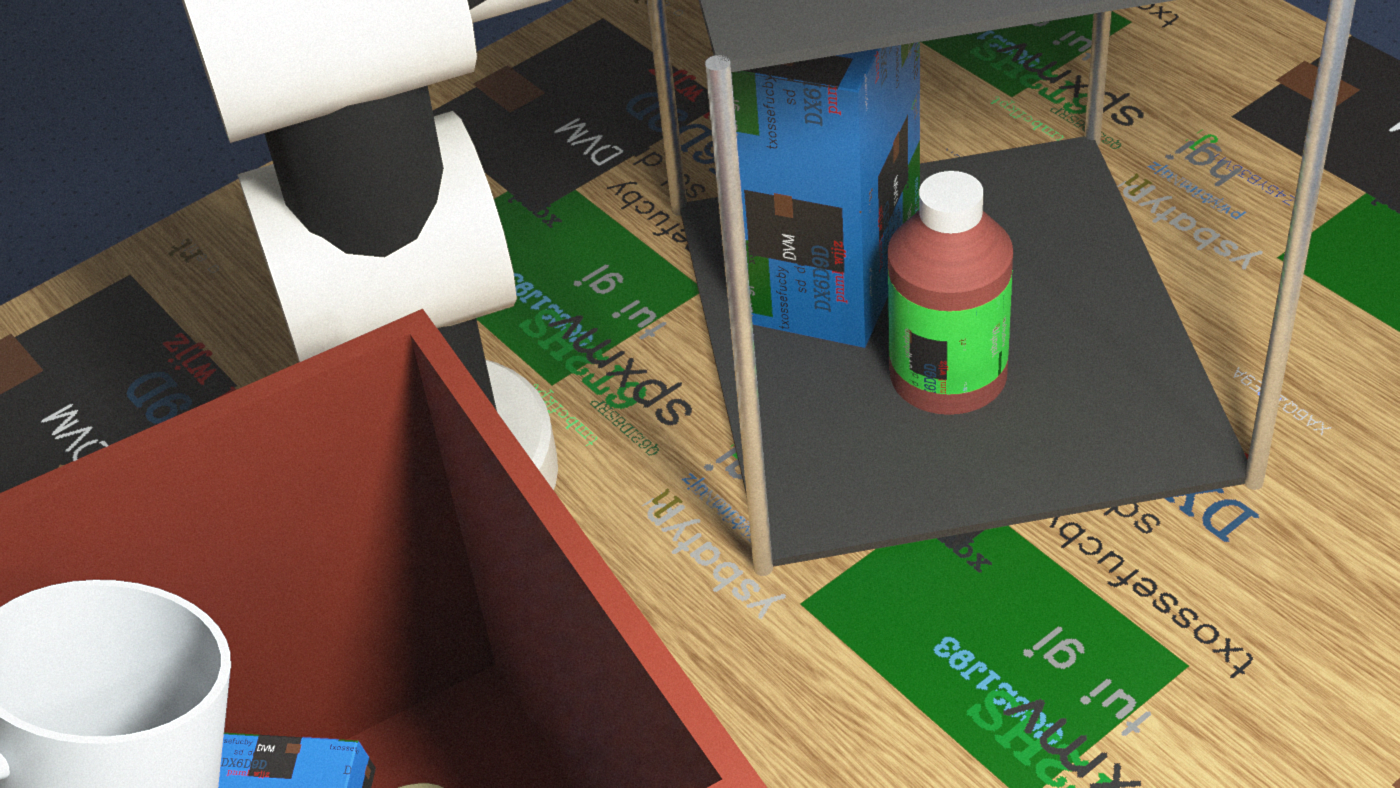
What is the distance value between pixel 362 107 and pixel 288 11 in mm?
62

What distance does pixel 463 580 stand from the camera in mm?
878

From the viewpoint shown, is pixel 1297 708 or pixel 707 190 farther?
pixel 707 190

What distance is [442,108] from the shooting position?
1227mm

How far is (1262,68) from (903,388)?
1.147 feet

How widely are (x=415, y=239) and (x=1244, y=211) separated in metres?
0.49

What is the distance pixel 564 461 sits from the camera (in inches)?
39.98

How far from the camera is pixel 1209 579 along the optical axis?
93.2 cm

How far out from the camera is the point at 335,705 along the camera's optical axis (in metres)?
0.89

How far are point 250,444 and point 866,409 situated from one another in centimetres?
36.1

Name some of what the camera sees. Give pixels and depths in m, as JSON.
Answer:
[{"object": "bottle", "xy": [949, 299], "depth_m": 0.951}]

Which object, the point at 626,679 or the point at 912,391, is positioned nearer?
the point at 626,679

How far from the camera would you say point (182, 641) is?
0.67 metres

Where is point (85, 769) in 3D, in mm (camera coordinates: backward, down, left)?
(-608, 115, 188)

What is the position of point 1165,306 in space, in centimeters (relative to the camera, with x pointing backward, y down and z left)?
(-105.1, -4.6, -24.6)

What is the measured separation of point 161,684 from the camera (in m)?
0.69

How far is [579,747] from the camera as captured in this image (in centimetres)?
82.2

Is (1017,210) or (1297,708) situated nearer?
(1297,708)
